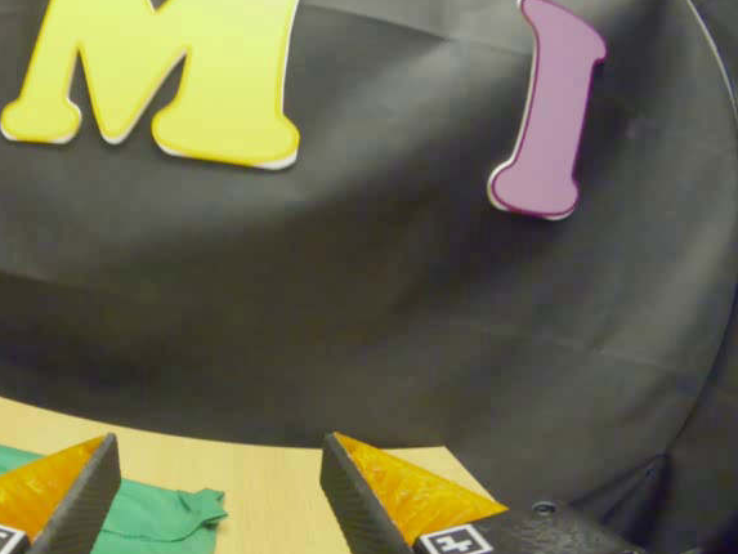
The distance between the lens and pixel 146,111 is 32.9 centimetres.
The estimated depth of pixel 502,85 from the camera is 39.7 centimetres.
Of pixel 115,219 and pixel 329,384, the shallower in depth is pixel 115,219.
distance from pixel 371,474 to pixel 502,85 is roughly 43.8 centimetres
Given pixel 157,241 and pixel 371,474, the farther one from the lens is pixel 157,241.
